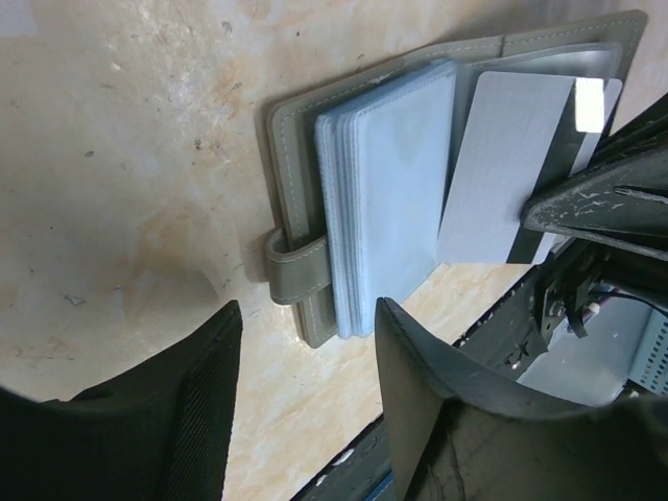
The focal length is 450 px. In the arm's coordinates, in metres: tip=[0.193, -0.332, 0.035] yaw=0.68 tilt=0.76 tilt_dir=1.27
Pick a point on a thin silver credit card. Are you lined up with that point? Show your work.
Thin silver credit card: at (499, 157)
Going straight down, the gripper lands at: (292, 295)
Offset right in the picture: about 0.094 m
Offset up in the picture: about 0.036 m
Picture right, in the arm's axes = (cos(yaw), sin(yaw)) = (cos(0.68), sin(0.68)) = (0.778, 0.629)
Picture up, in the arm's axes = (-sin(yaw), cos(yaw)) = (-0.629, 0.778)
Move = offset right * picture right + offset up * picture up = 0.094 * (0.778, 0.629) + 0.036 * (-0.629, 0.778) = (0.050, 0.087) m
New position = tip + move = (0.193, -0.332) + (0.050, 0.087) = (0.243, -0.245) m
Distance to move = sqrt(0.050^2 + 0.087^2) = 0.100 m
Lined up (within 0.02 m)? 0.100 >= 0.02, so no
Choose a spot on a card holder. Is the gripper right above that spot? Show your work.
Card holder: at (291, 168)
Going straight down, the gripper lands at: (292, 295)
Offset right in the picture: about 0.005 m
Offset up in the picture: about 0.042 m
Picture right, in the arm's axes = (cos(yaw), sin(yaw)) = (cos(0.68), sin(0.68)) = (0.778, 0.629)
Picture up, in the arm's axes = (-sin(yaw), cos(yaw)) = (-0.629, 0.778)
Move = offset right * picture right + offset up * picture up = 0.005 * (0.778, 0.629) + 0.042 * (-0.629, 0.778) = (-0.023, 0.036) m
New position = tip + move = (0.193, -0.332) + (-0.023, 0.036) = (0.170, -0.296) m
Distance to move = sqrt((-0.023)^2 + 0.036^2) = 0.043 m
Lined up (within 0.02 m)? 0.043 >= 0.02, so no
